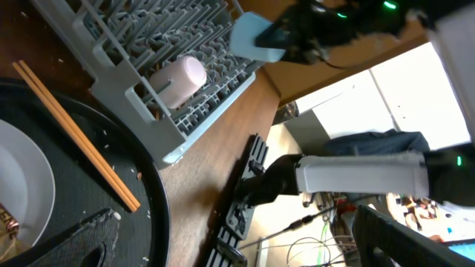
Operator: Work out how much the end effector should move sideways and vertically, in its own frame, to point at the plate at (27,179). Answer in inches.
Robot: It's 9.5 in to the left and 3.8 in down.
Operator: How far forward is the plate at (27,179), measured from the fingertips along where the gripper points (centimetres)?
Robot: 15.2 cm ahead.
